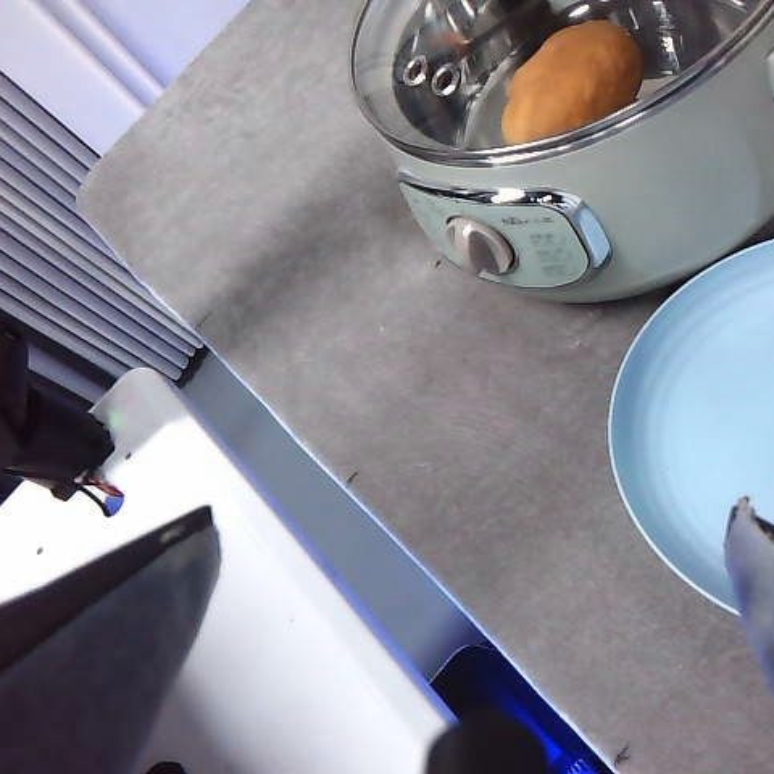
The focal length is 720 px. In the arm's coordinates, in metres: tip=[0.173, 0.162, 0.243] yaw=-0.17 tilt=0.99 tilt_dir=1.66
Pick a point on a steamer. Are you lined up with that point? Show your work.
Steamer: at (673, 179)
Spot straight below the gripper: (666, 717)
Offset right in the picture: about 0.047 m
Offset up in the picture: about 0.210 m
Picture right, in the arm's axes = (cos(yaw), sin(yaw)) = (cos(-0.17), sin(-0.17)) = (0.986, -0.169)
Picture up, in the arm's axes = (-sin(yaw), cos(yaw)) = (0.169, 0.986)
Move = offset right * picture right + offset up * picture up = 0.047 * (0.986, -0.169) + 0.210 * (0.169, 0.986) = (0.082, 0.199) m
Goal = tip + move = (0.173, 0.162) + (0.082, 0.199) = (0.255, 0.361) m
Distance to move = sqrt(0.082^2 + 0.199^2) = 0.215 m
Lined up (within 0.02 m)? 0.215 >= 0.02, so no
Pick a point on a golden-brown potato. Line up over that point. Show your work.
Golden-brown potato: at (574, 78)
Spot straight below the gripper: (666, 717)
Offset right in the picture: about 0.010 m (measured in the arm's xy plane; from this camera angle, the point appears left of the landing spot)
Offset up in the picture: about 0.287 m
Picture right, in the arm's axes = (cos(yaw), sin(yaw)) = (cos(-0.17), sin(-0.17)) = (0.986, -0.169)
Picture up, in the arm's axes = (-sin(yaw), cos(yaw)) = (0.169, 0.986)
Move = offset right * picture right + offset up * picture up = 0.010 * (0.986, -0.169) + 0.287 * (0.169, 0.986) = (0.058, 0.281) m
Goal = tip + move = (0.173, 0.162) + (0.058, 0.281) = (0.231, 0.443) m
Distance to move = sqrt(0.058^2 + 0.281^2) = 0.287 m
Lined up before the move (within 0.02 m)? 0.287 >= 0.02, so no
